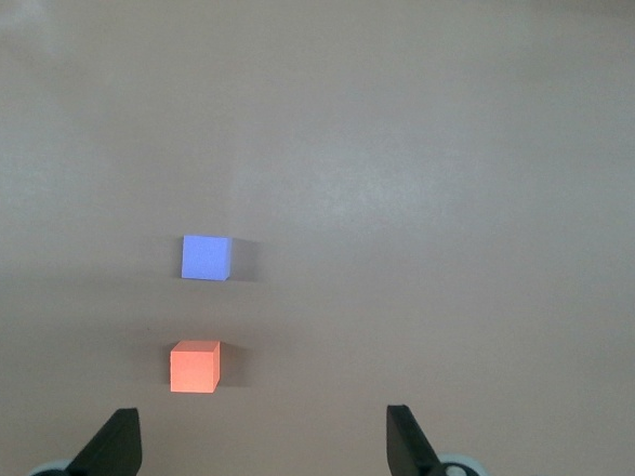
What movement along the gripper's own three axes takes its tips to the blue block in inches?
left 4.1, up 0.9 and forward 16.6

